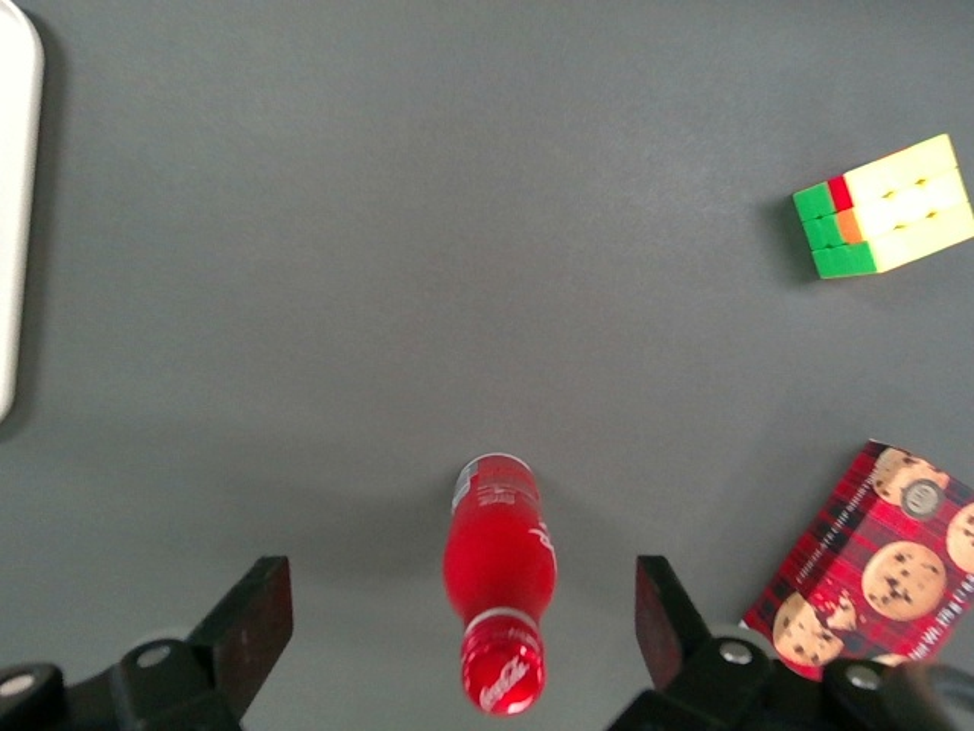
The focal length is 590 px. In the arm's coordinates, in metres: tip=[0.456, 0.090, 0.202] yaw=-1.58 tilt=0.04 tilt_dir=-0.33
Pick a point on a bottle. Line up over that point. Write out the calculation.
Bottle: pixel (498, 556)
Going straight down, the gripper lands at: (476, 419)
Offset right in the picture ≈ 0.010 m
Offset up in the picture ≈ -0.036 m
Picture right, in the arm's axes = (cos(yaw), sin(yaw)) = (cos(-1.58), sin(-1.58)) = (-0.009, -1.000)
Picture up, in the arm's axes = (-sin(yaw), cos(yaw)) = (1.000, -0.009)
Move = offset right × picture right + offset up × picture up = 0.010 × (-0.009, -1.000) + (-0.036) × (1.000, -0.009) = (-0.036, -0.010) m
New position = tip + move = (0.456, 0.090) + (-0.036, -0.010) = (0.420, 0.080) m
Distance to move = √((-0.036)² + (-0.010)²) = 0.037 m
Already lined up (within 0.02 m)? 0.037 ≥ 0.02, so no
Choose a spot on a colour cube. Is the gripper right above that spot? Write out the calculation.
Colour cube: pixel (898, 209)
Going straight down, the gripper lands at: (476, 419)
Offset right in the picture ≈ 0.225 m
Offset up in the picture ≈ 0.115 m
Picture right, in the arm's axes = (cos(yaw), sin(yaw)) = (cos(-1.58), sin(-1.58)) = (-0.009, -1.000)
Picture up, in the arm's axes = (-sin(yaw), cos(yaw)) = (1.000, -0.009)
Move = offset right × picture right + offset up × picture up = 0.225 × (-0.009, -1.000) + 0.115 × (1.000, -0.009) = (0.113, -0.226) m
New position = tip + move = (0.456, 0.090) + (0.113, -0.226) = (0.569, -0.136) m
Distance to move = √(0.113² + (-0.226)²) = 0.253 m
Lined up (within 0.02 m)? 0.253 ≥ 0.02, so no
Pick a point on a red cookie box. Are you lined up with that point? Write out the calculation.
Red cookie box: pixel (874, 585)
Going straight down, the gripper lands at: (476, 419)
Offset right in the picture ≈ 0.234 m
Offset up in the picture ≈ -0.101 m
Picture right, in the arm's axes = (cos(yaw), sin(yaw)) = (cos(-1.58), sin(-1.58)) = (-0.009, -1.000)
Picture up, in the arm's axes = (-sin(yaw), cos(yaw)) = (1.000, -0.009)
Move = offset right × picture right + offset up × picture up = 0.234 × (-0.009, -1.000) + (-0.101) × (1.000, -0.009) = (-0.103, -0.233) m
New position = tip + move = (0.456, 0.090) + (-0.103, -0.233) = (0.353, -0.143) m
Distance to move = √((-0.103)² + (-0.233)²) = 0.255 m
Lined up (within 0.02 m)? 0.255 ≥ 0.02, so no
